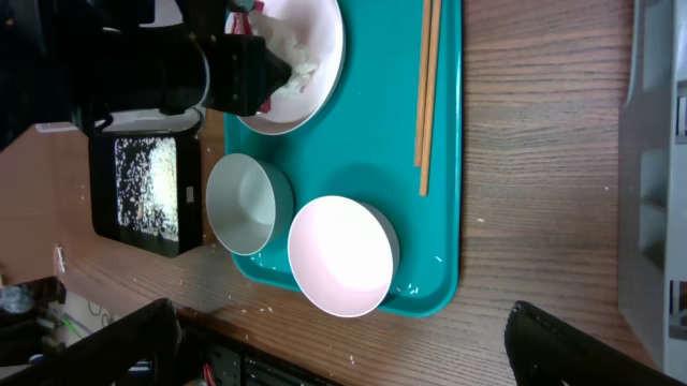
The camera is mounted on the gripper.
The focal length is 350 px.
measured depth of point (x=133, y=362) ... 76 millimeters
point (x=479, y=324) depth ... 320 millimeters
point (x=564, y=347) depth (from camera) ... 71 millimeters
point (x=546, y=119) depth value ... 278 millimeters
